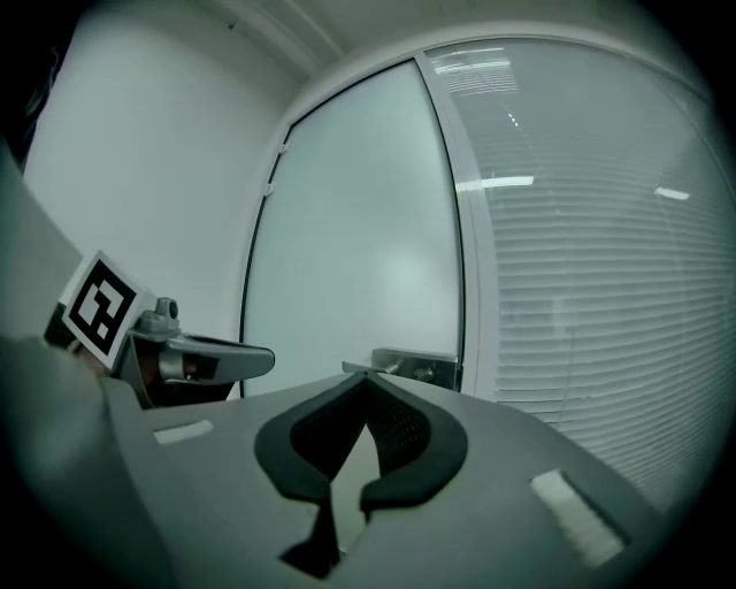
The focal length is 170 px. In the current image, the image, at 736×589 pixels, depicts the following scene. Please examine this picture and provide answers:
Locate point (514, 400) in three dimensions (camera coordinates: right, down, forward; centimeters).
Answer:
(22.6, 16.9, 19.4)

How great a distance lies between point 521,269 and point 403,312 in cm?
22.6

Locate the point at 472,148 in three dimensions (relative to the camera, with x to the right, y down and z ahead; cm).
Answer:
(22.3, -30.6, 27.7)

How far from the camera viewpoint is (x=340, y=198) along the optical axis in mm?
495

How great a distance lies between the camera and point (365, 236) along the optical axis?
42.5 cm

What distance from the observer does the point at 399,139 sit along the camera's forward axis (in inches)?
16.39

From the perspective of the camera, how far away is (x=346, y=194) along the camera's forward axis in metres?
0.483

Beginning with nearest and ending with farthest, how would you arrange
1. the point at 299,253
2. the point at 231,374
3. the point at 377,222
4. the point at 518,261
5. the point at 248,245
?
the point at 231,374 → the point at 518,261 → the point at 377,222 → the point at 299,253 → the point at 248,245

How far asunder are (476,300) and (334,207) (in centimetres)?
46.5

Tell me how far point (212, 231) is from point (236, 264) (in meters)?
0.220

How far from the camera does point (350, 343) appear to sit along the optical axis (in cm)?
40.1

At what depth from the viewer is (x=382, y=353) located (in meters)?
0.346

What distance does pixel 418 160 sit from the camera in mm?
375

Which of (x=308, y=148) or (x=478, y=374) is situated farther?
(x=308, y=148)

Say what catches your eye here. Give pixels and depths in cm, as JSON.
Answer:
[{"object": "handle", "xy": [408, 367], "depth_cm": 30.1}]

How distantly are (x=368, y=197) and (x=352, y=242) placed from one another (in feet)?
0.440

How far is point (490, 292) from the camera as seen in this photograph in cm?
24.6

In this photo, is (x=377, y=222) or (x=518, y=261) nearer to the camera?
(x=518, y=261)
